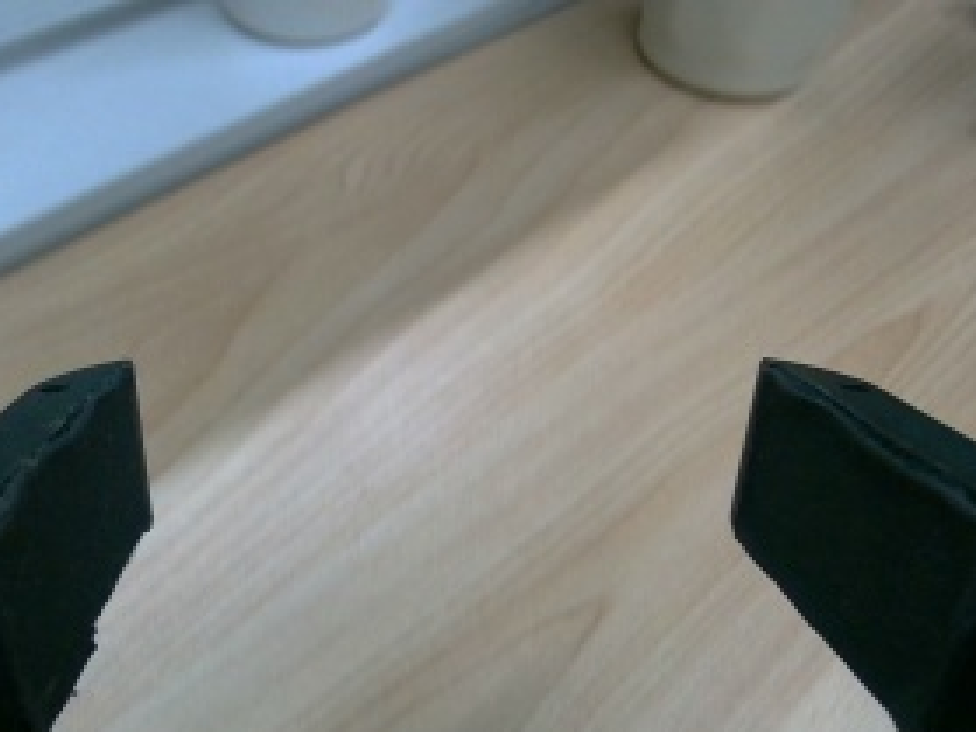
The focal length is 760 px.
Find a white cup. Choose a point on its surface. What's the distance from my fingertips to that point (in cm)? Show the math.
Where the fingertips would meet: pixel (459, 434), depth ~ 11.2 cm
White cup: pixel (739, 47), depth ~ 27.2 cm
Forward = object depth - fingertip depth = 27.2 - 11.2 = 16.0 cm
Right of the fingertips ~ 11.5 cm
Down from the fingertips ~ -13.7 cm
Distance = sqrt(forward**2 + right**2 + down**2) = sqrt(16.0**2 + 11.5**2 + (-13.7)**2) = 24.0 cm
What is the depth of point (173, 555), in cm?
17.7
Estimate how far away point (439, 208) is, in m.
0.248
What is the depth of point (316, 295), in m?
0.224
